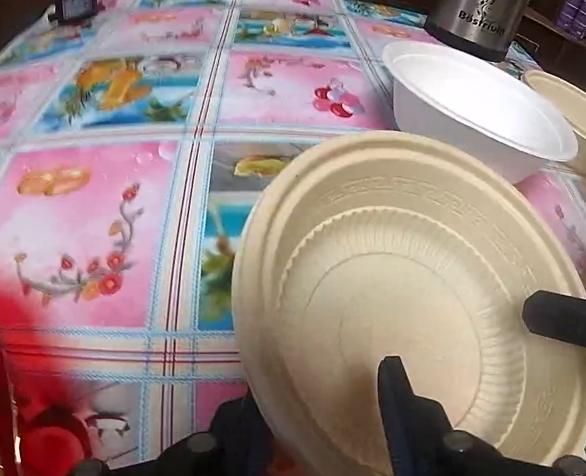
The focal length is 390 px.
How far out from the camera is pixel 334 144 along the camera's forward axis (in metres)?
0.14

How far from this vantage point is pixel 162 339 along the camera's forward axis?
0.497 ft

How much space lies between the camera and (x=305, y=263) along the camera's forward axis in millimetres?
141

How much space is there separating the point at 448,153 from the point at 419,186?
0.062 ft

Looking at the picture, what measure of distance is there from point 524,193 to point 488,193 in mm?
128

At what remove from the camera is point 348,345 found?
0.14 m

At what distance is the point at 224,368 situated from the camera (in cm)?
14.7

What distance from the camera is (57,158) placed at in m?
0.22

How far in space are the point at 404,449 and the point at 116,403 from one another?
11.1cm

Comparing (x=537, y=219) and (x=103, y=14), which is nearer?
(x=537, y=219)

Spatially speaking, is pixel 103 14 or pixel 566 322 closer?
pixel 566 322

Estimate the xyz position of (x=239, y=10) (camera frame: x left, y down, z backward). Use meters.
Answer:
(0.073, -0.288, -0.428)

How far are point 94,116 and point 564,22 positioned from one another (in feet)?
5.09

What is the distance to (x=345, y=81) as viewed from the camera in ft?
1.04

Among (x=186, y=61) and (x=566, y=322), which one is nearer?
(x=566, y=322)

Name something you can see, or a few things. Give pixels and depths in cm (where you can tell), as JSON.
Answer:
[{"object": "white bowl", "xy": [476, 112]}, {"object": "flowered tablecloth", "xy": [91, 219], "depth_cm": 18.8}, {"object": "beige plate", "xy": [412, 296], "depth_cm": 15.6}]

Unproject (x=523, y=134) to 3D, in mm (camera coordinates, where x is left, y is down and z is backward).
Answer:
(-179, -85, -259)

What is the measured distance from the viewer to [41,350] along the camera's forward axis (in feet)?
0.46
